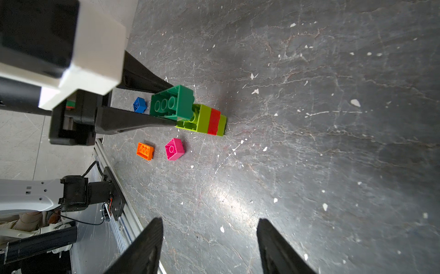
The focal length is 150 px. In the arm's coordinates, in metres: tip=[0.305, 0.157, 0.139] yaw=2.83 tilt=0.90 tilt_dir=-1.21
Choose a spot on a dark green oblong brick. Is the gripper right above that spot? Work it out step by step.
Dark green oblong brick: at (172, 103)
Where the gripper would land: (277, 198)
Offset right in the image ≈ -0.070 m
Offset up in the image ≈ 0.098 m
Image right, in the arm's axes = (cos(yaw), sin(yaw)) = (cos(2.83), sin(2.83)) = (-0.952, 0.307)
Image up, in the arm's axes = (-sin(yaw), cos(yaw)) = (-0.307, -0.952)
Move = offset right × image right + offset up × image up = -0.070 × (-0.952, 0.307) + 0.098 × (-0.307, -0.952) = (0.037, -0.115) m
Goal = tip + move = (0.305, 0.157) + (0.037, -0.115) = (0.342, 0.042) m
Distance to move = √(0.037² + (-0.115)²) = 0.121 m
Lined up (within 0.02 m)? 0.121 ≥ 0.02, so no
